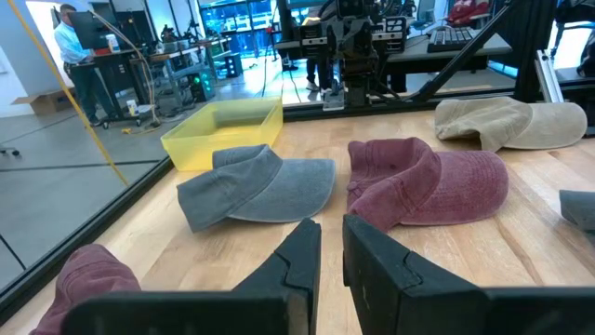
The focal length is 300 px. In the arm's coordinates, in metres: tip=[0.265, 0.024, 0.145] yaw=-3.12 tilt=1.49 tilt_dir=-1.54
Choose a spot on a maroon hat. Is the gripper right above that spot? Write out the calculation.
Maroon hat: at (416, 186)
Going straight down, the gripper lands: below the image
Error right in the image ~ 0.105 m
Error up in the image ~ 0.200 m
Image right, in the arm's axes = (cos(yaw), sin(yaw)) = (cos(-3.12), sin(-3.12)) = (-1.000, -0.022)
Image up, in the arm's axes = (-sin(yaw), cos(yaw)) = (0.022, -1.000)
Move = error right * image right + error up * image up = 0.105 * (-1.000, -0.022) + 0.200 * (0.022, -1.000) = (-0.101, -0.202) m
New position = tip + move = (0.265, 0.024) + (-0.101, -0.202) = (0.164, -0.178) m
Distance to move = sqrt((-0.101)**2 + (-0.202)**2) = 0.226 m
Lined up (within 0.02 m)? 0.226 >= 0.02, so no
